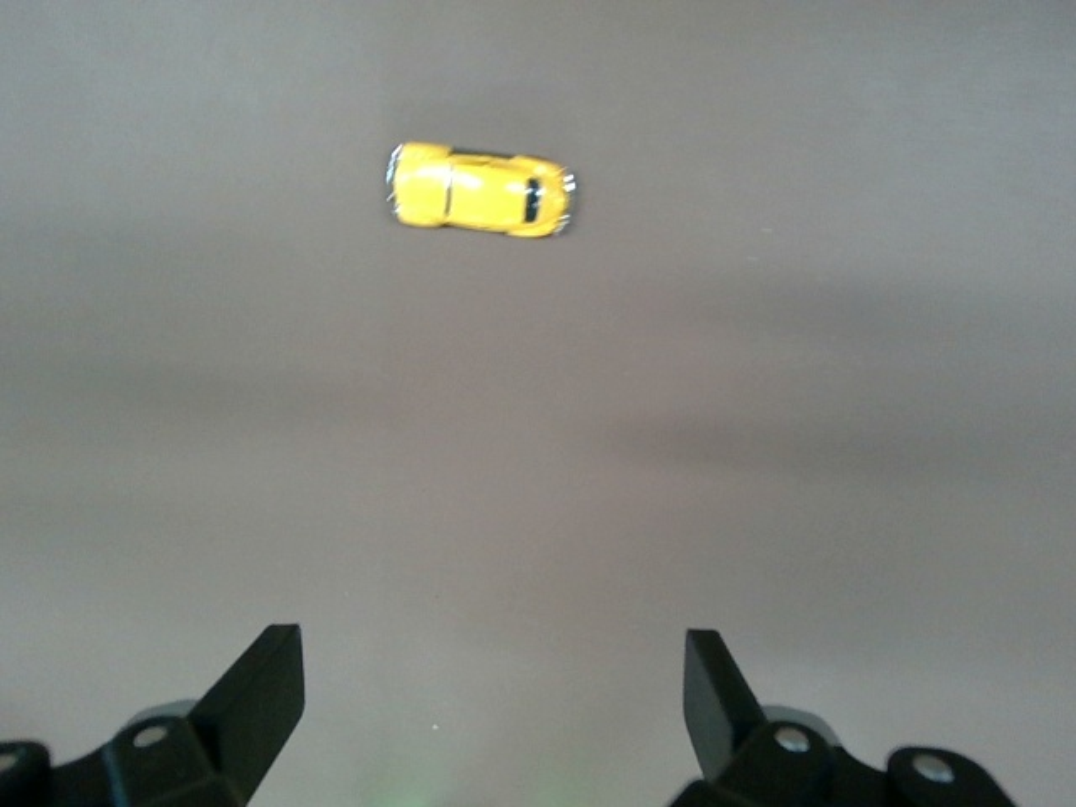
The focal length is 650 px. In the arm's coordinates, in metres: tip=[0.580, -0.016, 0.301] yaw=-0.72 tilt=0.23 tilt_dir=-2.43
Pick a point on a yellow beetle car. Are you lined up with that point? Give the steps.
Yellow beetle car: at (443, 185)
Going straight down, the gripper lands at: (535, 346)
Error right in the image ≈ -0.051 m
Error up in the image ≈ 0.104 m
Image right, in the arm's axes = (cos(yaw), sin(yaw)) = (cos(-0.72), sin(-0.72)) = (0.752, -0.659)
Image up, in the arm's axes = (-sin(yaw), cos(yaw)) = (0.659, 0.752)
Move = error right × image right + error up × image up = -0.051 × (0.752, -0.659) + 0.104 × (0.659, 0.752) = (0.030, 0.112) m
New position = tip + move = (0.580, -0.016) + (0.030, 0.112) = (0.610, 0.096) m
Distance to move = √(0.030² + 0.112²) = 0.116 m
Lined up (within 0.02 m)? 0.116 ≥ 0.02, so no
